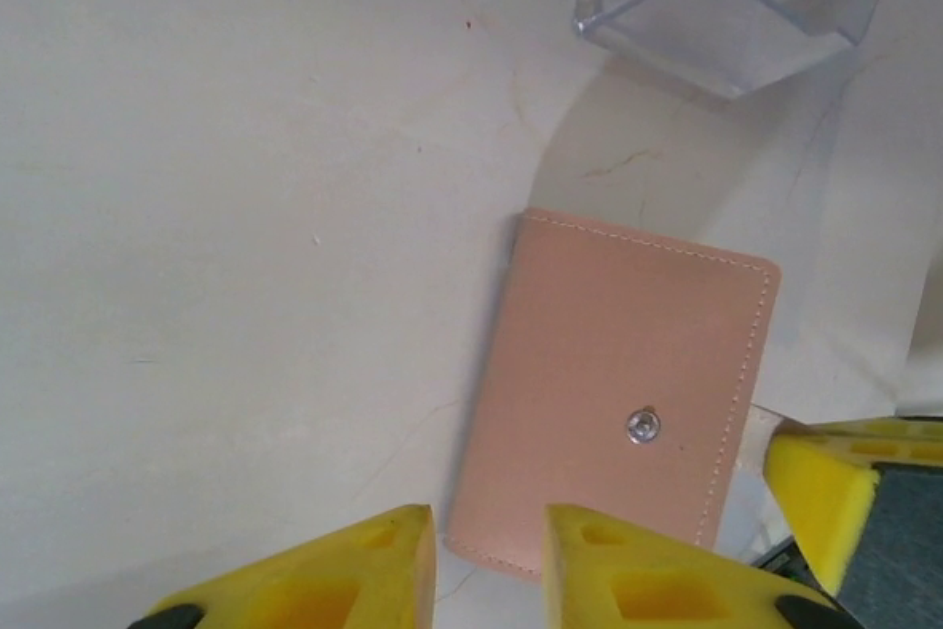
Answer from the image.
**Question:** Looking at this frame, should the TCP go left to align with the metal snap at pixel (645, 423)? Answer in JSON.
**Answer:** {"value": false}

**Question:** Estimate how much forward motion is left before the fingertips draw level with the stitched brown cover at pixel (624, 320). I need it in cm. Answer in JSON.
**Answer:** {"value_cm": 8.7}

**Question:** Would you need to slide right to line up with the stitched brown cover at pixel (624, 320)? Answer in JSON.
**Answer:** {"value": true}

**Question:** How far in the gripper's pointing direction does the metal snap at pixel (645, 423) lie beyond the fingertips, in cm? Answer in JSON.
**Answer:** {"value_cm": 7.4}

